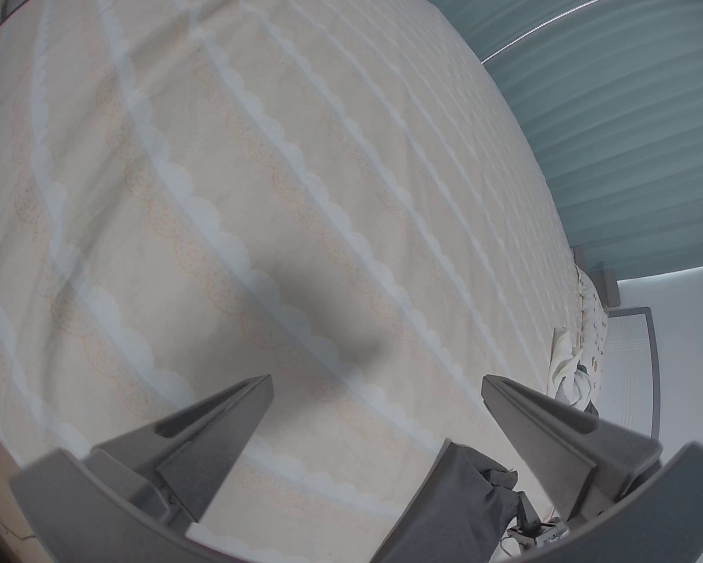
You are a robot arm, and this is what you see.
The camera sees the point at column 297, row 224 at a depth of 0.152 m.
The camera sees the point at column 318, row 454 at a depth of 0.138 m.
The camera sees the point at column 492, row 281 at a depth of 0.290 m.
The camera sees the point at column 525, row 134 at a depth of 0.909 m.
